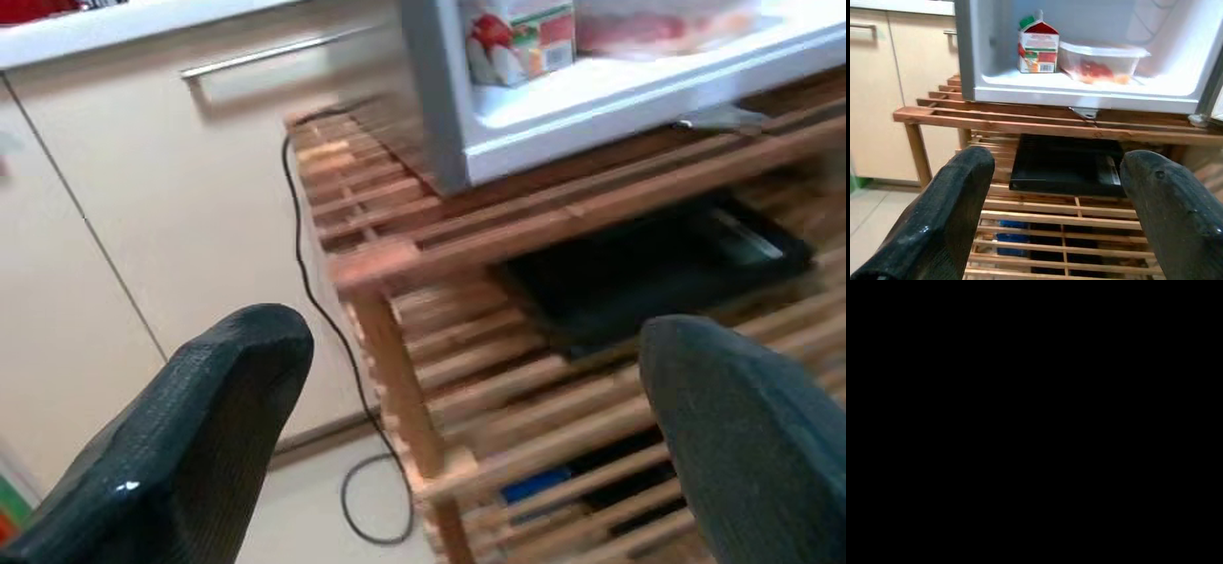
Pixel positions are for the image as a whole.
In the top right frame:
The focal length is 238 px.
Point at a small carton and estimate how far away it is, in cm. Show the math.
Pixel: (1039, 50)
Edges: (1018, 41), (1059, 41)
Size in the image = 1059 − 1018 = 41 px
Real size ≈ 7.4 cm
Distance from the camera = focal length × real size / size in the image = 238 × 7.4 / 41 = 43.0 cm
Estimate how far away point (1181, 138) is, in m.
0.343
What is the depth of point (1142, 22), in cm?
51.2
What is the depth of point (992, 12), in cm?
42.4
